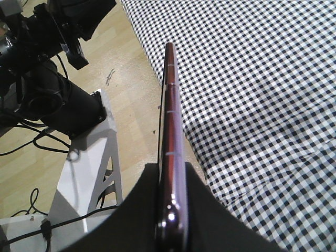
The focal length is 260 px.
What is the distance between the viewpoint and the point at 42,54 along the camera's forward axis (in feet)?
1.258

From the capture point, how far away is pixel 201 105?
0.774 metres

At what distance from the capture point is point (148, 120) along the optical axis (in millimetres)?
1460

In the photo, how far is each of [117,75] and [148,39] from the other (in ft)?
2.534

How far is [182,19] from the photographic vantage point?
95.5 cm

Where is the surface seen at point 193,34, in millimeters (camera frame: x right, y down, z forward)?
(76, -285, 905)

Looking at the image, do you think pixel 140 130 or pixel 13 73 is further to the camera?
pixel 140 130

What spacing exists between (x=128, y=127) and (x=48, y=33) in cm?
114.7

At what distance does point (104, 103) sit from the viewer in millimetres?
565

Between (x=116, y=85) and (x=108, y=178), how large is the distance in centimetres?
119.8

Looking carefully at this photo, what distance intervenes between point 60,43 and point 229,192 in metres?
0.507

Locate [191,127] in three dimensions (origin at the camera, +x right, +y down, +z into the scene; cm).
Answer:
(6.1, 3.2, 77.1)

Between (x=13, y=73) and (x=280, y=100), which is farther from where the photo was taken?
(x=280, y=100)

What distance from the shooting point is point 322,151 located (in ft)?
1.804

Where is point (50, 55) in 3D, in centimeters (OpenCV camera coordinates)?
(-18.3, -9.2, 39.5)

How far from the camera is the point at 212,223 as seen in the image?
72 millimetres

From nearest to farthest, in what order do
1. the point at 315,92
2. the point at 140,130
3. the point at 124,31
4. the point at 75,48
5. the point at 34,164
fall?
the point at 75,48, the point at 315,92, the point at 140,130, the point at 34,164, the point at 124,31

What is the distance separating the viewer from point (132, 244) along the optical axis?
6.0cm

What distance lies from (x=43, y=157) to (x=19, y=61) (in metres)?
1.441

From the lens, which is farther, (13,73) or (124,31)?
(124,31)

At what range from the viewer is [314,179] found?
0.525 meters

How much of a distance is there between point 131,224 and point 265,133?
0.652m

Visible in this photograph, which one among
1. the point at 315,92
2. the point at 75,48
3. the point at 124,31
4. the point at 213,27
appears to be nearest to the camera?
the point at 75,48
